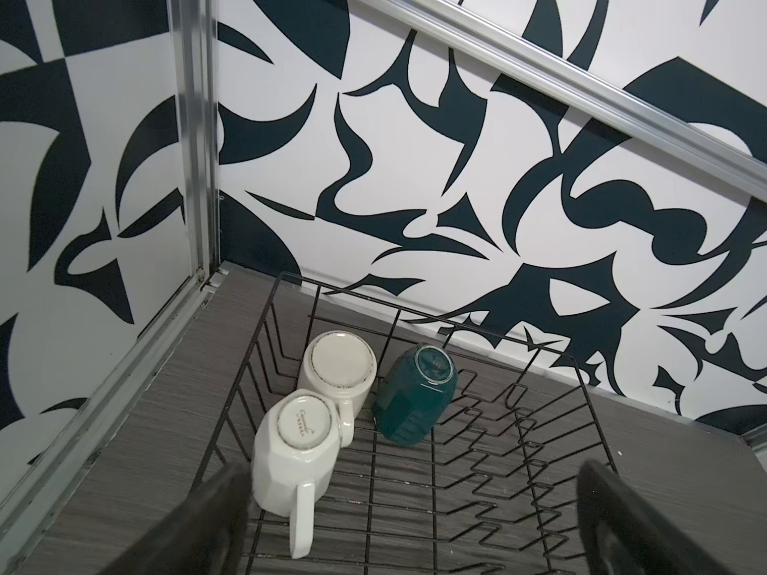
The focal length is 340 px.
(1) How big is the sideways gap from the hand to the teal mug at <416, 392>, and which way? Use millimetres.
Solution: Approximately 11 mm right.
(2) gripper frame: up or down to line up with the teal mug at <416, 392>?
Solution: Move down.
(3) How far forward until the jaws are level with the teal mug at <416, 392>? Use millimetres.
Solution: Approximately 219 mm.
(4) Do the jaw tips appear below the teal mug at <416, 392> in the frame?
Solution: Yes.
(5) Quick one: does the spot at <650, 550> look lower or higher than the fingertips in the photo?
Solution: In the photo, the spot at <650, 550> appears lower than the fingertips.
